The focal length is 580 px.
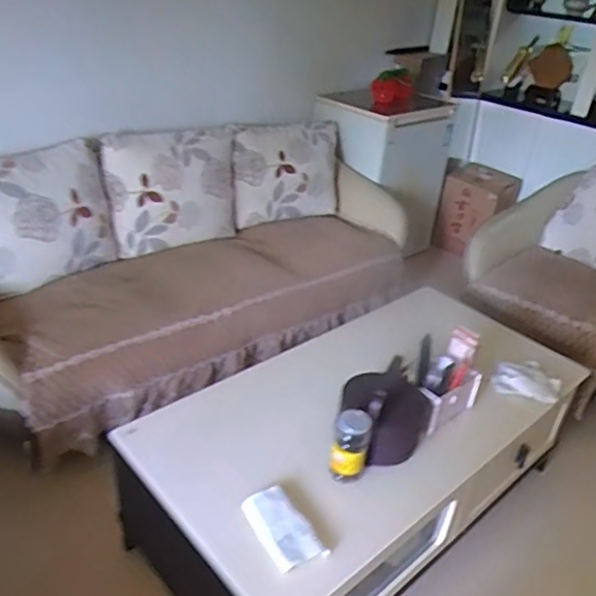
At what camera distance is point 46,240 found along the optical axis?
1979 mm

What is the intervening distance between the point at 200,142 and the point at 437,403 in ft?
4.794

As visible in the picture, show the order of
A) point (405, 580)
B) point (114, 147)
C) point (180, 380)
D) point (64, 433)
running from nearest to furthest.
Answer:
point (405, 580)
point (64, 433)
point (180, 380)
point (114, 147)

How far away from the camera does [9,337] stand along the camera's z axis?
6.055 ft

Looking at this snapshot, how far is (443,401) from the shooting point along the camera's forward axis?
5.050 feet

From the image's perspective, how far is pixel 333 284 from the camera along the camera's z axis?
2325 mm

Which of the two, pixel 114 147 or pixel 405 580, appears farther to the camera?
pixel 114 147

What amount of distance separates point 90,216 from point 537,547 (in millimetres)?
1891

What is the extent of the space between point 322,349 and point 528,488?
0.885 meters

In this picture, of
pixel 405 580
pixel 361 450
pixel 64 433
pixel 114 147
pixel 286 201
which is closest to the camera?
pixel 361 450

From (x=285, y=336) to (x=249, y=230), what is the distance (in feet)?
1.786

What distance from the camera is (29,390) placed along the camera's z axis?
5.458ft

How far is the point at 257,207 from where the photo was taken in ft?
8.512

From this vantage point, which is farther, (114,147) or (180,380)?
(114,147)

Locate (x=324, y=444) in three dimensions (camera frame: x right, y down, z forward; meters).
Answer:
(0.082, 0.457, 1.825)

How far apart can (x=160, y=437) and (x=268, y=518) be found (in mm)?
456

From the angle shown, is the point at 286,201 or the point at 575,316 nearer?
the point at 575,316

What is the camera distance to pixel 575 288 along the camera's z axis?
2319mm

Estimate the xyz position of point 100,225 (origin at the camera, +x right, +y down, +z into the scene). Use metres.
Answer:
(-0.725, -0.268, 2.151)

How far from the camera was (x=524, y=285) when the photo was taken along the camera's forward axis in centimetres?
233.9

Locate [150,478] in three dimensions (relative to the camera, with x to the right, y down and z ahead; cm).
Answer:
(-40.0, 49.0, 158.8)

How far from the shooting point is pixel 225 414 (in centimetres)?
169.7

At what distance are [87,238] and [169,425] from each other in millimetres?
882
